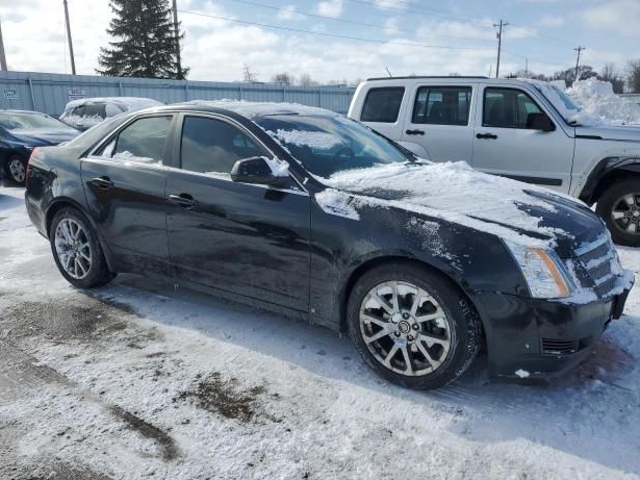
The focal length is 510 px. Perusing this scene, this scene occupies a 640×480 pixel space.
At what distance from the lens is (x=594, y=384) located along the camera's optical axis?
295 cm

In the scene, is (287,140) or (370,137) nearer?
(287,140)

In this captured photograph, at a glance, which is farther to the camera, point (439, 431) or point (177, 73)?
point (177, 73)

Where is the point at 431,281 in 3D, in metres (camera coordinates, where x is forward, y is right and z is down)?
(2.73, 0.59, 0.22)

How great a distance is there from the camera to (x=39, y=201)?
15.5 ft

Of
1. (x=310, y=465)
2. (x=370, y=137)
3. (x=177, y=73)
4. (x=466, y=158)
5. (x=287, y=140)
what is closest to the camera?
(x=310, y=465)

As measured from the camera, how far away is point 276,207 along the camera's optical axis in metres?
3.25

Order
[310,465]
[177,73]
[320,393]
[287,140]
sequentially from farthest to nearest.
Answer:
[177,73] → [287,140] → [320,393] → [310,465]

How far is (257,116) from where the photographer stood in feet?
12.1

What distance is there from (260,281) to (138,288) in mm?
1755

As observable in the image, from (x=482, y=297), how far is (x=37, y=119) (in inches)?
470

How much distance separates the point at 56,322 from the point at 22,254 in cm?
230

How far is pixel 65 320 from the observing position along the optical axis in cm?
399

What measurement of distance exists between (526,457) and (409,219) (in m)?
1.29

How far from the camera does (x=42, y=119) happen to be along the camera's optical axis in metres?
11.7

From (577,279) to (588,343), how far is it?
1.17 feet

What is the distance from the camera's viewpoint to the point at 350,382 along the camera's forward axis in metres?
3.04

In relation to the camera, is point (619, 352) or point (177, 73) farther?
point (177, 73)

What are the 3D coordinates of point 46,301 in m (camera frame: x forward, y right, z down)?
(4.39, -2.33, 0.52)

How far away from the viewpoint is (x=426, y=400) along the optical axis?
112 inches

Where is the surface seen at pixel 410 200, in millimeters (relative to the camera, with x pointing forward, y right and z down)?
(2978, 525, -230)

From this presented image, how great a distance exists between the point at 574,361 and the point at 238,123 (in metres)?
2.56

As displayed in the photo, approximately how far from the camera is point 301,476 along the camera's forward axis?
229 cm
